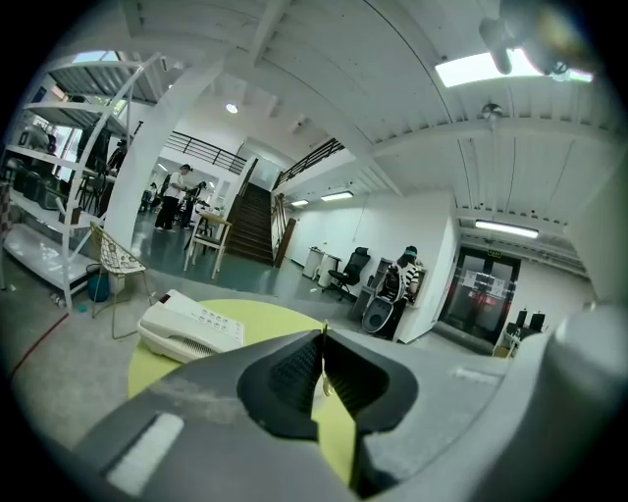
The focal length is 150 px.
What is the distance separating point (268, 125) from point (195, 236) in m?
6.882

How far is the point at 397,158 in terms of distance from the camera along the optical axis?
1916 millimetres

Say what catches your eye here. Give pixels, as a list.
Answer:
- spoon [325, 377]

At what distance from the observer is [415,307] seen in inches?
76.95

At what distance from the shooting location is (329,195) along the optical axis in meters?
3.475

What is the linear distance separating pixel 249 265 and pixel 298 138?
6651 mm

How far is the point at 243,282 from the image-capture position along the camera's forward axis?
5.851 feet

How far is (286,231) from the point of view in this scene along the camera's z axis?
3.374m

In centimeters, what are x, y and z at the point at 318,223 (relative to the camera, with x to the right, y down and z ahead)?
(4.1, -95.2, 444.3)

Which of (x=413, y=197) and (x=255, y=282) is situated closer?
(x=255, y=282)

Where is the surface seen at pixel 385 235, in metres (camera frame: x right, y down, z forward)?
(1.320, -0.359, 2.716)

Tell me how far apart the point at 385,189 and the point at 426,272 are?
194.4 centimetres

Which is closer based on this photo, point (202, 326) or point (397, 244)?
point (202, 326)

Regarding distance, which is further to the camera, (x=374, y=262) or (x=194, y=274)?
(x=374, y=262)

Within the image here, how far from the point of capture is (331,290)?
119.58 inches

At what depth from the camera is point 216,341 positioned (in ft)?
0.648

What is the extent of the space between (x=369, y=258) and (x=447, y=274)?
187.5 centimetres

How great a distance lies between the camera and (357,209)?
11.215ft
